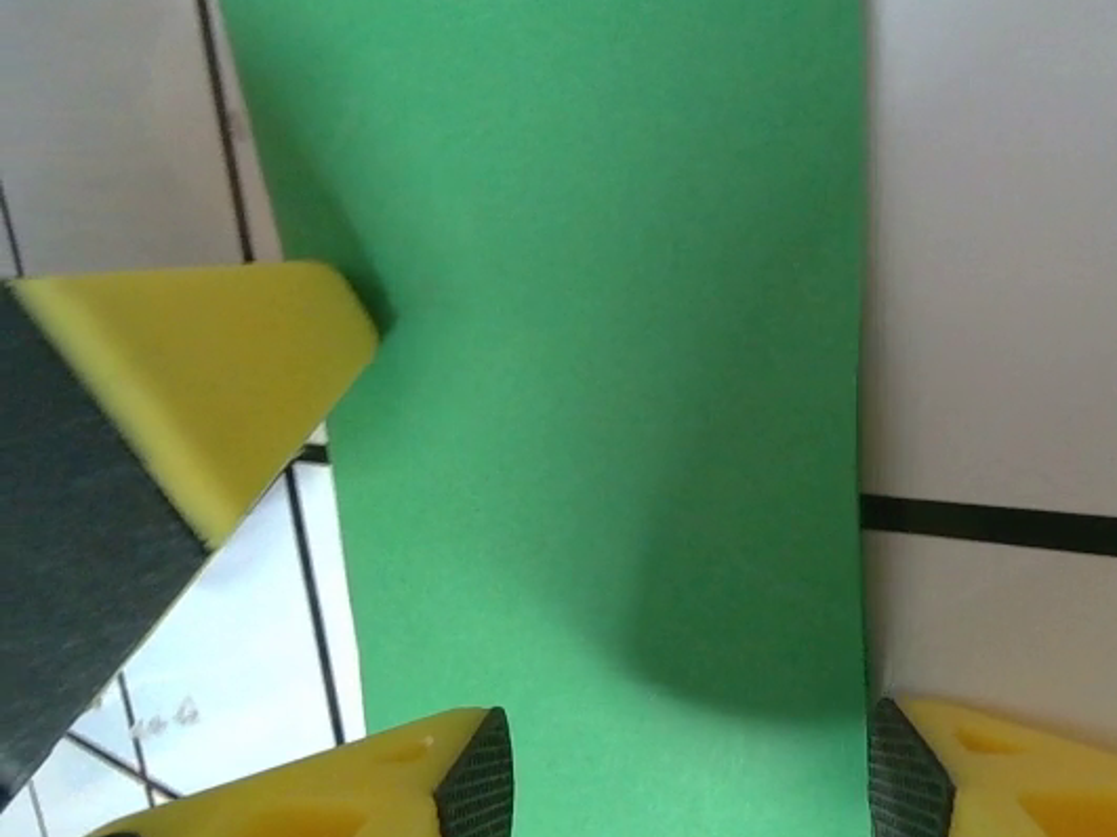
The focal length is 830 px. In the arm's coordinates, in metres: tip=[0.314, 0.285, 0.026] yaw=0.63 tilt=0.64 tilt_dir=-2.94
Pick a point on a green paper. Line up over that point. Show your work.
Green paper: at (611, 348)
Spot straight below the gripper: (751, 694)
Gap right in the picture ≈ -0.018 m
Gap up in the picture ≈ 0.043 m
Picture right, in the arm's axes = (cos(yaw), sin(yaw)) = (cos(0.63), sin(0.63)) = (0.808, 0.589)
Picture up, in the arm's axes = (-sin(yaw), cos(yaw)) = (-0.589, 0.808)
Move = gap right · picture right + gap up · picture up = -0.018 · (0.808, 0.589) + 0.043 · (-0.589, 0.808) = (-0.040, 0.024) m
Target = tip + move = (0.314, 0.285) + (-0.040, 0.024) = (0.274, 0.309) m
Distance to move = √((-0.040)² + 0.024²) = 0.047 m
Lined up already (within 0.02 m)? 0.047 ≥ 0.02, so no
